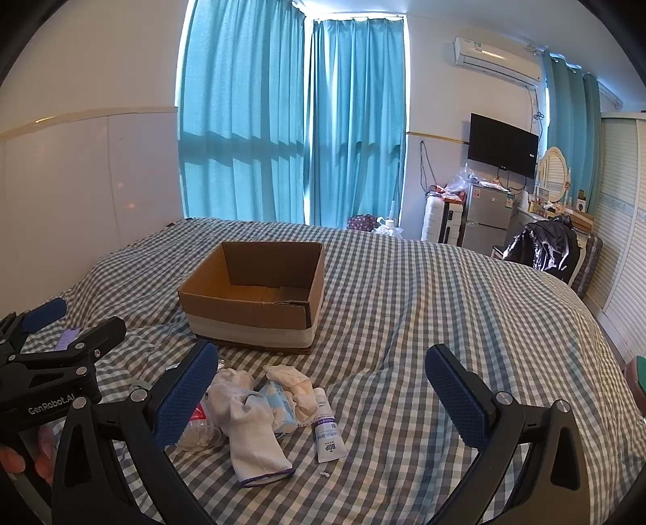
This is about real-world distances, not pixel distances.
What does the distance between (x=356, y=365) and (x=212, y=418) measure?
0.230m

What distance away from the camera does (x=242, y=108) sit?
1175 millimetres

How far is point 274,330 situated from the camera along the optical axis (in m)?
0.360

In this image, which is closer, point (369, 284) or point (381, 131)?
point (369, 284)

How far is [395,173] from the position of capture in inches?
85.03

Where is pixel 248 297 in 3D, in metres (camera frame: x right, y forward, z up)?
(-0.155, 0.510, -0.055)

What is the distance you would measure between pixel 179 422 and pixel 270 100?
1.815 meters

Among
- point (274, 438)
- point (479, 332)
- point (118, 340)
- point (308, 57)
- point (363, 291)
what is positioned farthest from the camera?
point (308, 57)

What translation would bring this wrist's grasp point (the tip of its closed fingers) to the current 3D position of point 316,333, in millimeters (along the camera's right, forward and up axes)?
(-12, 306, -73)

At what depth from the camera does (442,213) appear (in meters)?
1.696

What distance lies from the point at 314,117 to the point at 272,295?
7.014ft

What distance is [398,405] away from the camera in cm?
27.9

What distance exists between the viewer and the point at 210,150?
1.078 meters

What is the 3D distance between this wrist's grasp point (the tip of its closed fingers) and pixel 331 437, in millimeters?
191

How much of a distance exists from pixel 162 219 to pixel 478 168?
232.2 centimetres

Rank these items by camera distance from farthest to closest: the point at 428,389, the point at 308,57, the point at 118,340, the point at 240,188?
the point at 308,57 → the point at 240,188 → the point at 428,389 → the point at 118,340

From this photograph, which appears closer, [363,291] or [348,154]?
[363,291]

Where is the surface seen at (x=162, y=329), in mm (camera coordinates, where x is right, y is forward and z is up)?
(-314, 409, -114)

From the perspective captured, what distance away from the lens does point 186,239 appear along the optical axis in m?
0.736

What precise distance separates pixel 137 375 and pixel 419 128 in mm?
2392

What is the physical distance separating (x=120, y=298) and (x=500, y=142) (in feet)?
8.515

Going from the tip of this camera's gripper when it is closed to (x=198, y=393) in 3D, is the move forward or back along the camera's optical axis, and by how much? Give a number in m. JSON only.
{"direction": "back", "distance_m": 0.046}

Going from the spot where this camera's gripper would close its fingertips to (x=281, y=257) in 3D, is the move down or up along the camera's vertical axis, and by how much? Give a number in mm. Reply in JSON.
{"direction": "up", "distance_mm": 66}

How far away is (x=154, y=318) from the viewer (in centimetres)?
42.8

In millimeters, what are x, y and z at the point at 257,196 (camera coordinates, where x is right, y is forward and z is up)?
(-425, 1548, 489)

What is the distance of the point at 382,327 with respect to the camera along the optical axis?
0.437m

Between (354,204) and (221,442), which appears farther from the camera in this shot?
(354,204)
